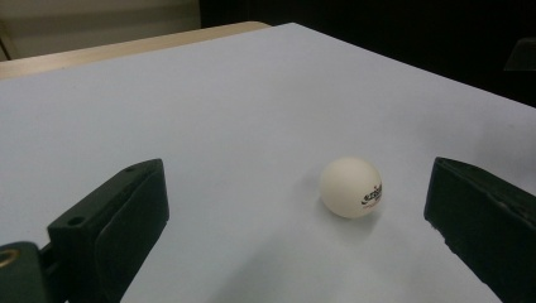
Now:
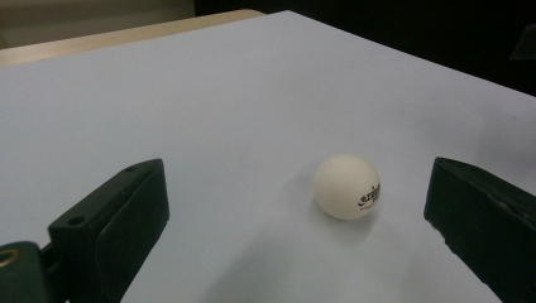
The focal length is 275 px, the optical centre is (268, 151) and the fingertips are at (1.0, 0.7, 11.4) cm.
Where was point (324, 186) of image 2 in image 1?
[329, 186]
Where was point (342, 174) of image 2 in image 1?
[346, 175]
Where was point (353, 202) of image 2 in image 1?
[356, 201]
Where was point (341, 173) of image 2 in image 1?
[346, 174]
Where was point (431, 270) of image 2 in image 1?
[431, 267]
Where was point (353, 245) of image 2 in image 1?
[356, 243]
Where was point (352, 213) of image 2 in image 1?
[355, 212]
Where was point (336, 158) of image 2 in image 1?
[341, 161]
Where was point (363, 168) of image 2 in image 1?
[366, 170]
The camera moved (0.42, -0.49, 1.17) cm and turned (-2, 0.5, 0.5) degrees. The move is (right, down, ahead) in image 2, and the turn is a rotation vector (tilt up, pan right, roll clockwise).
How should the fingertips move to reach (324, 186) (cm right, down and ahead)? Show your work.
In image 1: (329, 186)
Lens distortion: small
Corrected for the turn = (329, 186) rotated by (2, -0.5, -0.5) degrees = (327, 176)
Shift in y = 176 - 186 = -10 px
Pixels from centre = 176 - 151 = 25 px
Depth = (focal length × move down - pixels from centre × move ahead) / shift = (275 × (-0.49) - 25 × 1.17) / (-10) = (-134.75 - 29.25) / (-10) = -164 / (-10) = 16.4 cm
Right of the camera = (x - centre x) × depth / focal length = (324 - 268) × 16.4 / 275 = 3.3 cm
Down from the camera = (y - centre y) × depth / focal length = (186 - 151) × 16.4 / 275 = 2.1 cm
Offset = (right, down, depth) - fingertips = (3.3, 2.1, 16.4) - (1.0, 0.7, 11.4) = (2.3, 1.4, 5.0) cm
Is that point where the fingertips would close? no
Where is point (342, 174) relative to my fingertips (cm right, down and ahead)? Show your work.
In image 1: (346, 175)
Lens distortion: small
Corrected for the turn = (346, 175) rotated by (2, -0.5, -0.5) degrees = (343, 165)
Shift in y = 165 - 174 = -9 px, too small to triangulate
Depth ≈ 15.4 cm
Right of the camera = (x - centre x) × depth / focal length = (342 - 268) × 15.4 / 275 = 4.1 cm
Down from the camera = (y - centre y) × depth / focal length = (174 - 151) × 15.4 / 275 = 1.3 cm
Offset = (right, down, depth) - fingertips = (4.1, 1.3, 15.4) - (1.0, 0.7, 11.4) = (3.1, 0.6, 4.0) cm
Is that point where the fingertips would close? no
